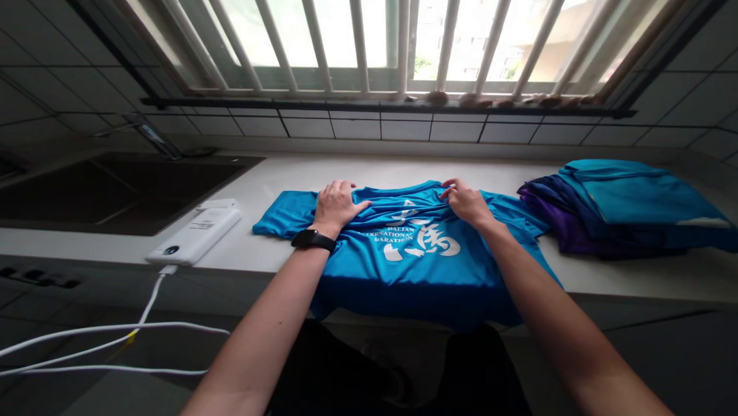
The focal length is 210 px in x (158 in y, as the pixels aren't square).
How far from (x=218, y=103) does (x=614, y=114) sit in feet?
3.520

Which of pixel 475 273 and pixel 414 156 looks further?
pixel 414 156

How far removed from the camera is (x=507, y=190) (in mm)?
506

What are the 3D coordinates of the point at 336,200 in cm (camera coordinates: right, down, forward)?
(-5.8, -2.0, 39.4)

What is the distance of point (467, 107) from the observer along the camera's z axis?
0.519m

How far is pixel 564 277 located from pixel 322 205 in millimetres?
425

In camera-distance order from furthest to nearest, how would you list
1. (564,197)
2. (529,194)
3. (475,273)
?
1. (529,194)
2. (564,197)
3. (475,273)

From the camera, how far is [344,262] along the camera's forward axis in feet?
1.175

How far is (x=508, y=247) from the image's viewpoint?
0.292 m

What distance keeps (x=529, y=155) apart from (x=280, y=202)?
74.7 centimetres

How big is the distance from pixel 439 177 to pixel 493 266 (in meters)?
0.377

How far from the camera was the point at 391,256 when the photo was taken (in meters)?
0.358

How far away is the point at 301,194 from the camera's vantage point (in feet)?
1.760

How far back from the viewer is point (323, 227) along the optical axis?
14.36 inches

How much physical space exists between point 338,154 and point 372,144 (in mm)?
141

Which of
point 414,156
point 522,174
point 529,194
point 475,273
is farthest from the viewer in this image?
point 414,156

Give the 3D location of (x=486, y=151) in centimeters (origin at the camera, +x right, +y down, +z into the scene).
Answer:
(37.4, -24.0, 62.6)

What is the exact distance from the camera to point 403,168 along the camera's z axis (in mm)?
661

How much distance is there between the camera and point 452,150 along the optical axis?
0.649 m

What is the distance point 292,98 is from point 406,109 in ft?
1.033

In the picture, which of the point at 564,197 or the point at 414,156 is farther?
the point at 414,156

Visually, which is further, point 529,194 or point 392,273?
point 529,194

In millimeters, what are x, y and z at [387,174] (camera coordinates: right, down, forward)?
(59, -139, 648)
